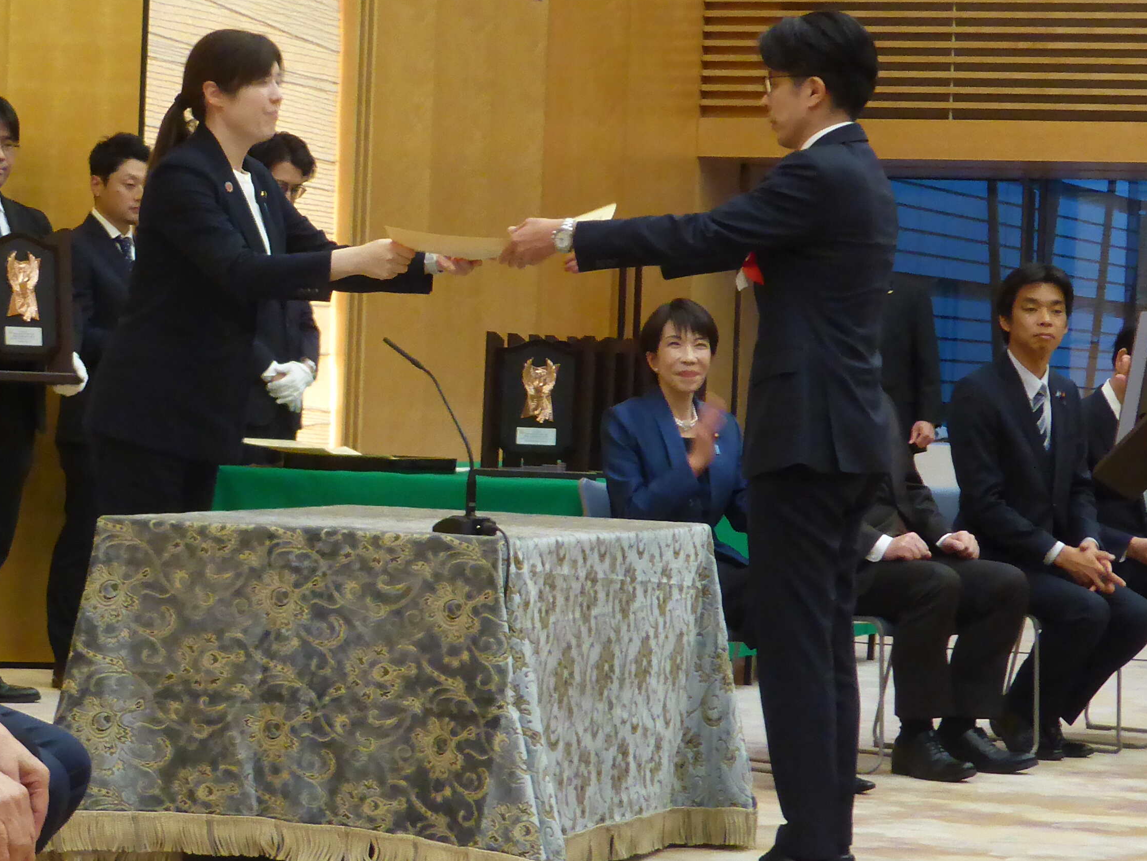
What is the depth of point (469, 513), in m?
8.340
